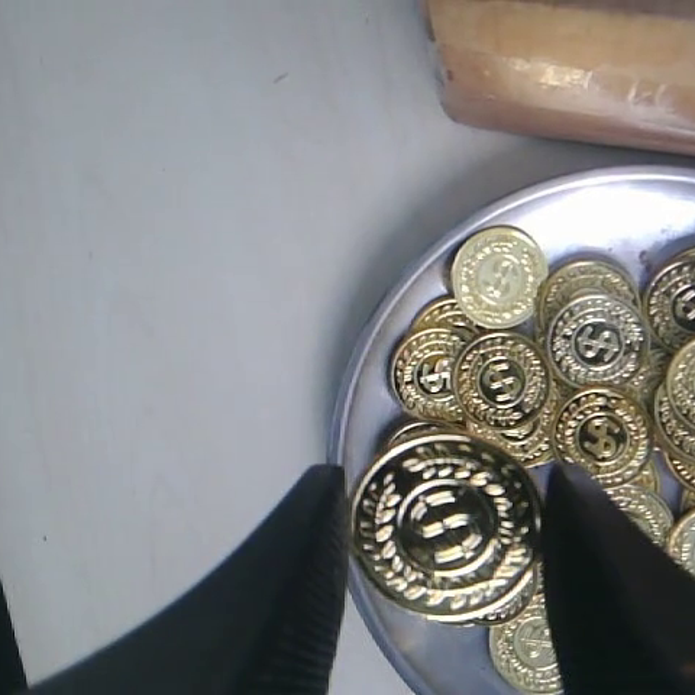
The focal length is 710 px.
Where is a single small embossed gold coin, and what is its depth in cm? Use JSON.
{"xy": [446, 535], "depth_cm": 12.5}
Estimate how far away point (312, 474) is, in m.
0.111
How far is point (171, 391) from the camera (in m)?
0.268
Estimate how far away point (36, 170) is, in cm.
27.4
